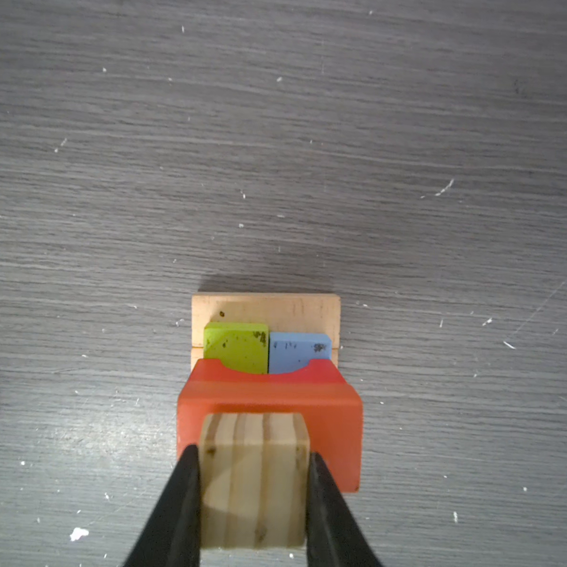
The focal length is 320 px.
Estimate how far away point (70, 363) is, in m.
0.17
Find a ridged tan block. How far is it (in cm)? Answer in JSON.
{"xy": [253, 490], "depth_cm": 8.1}
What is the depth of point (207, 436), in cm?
8.4
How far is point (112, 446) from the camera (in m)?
0.18
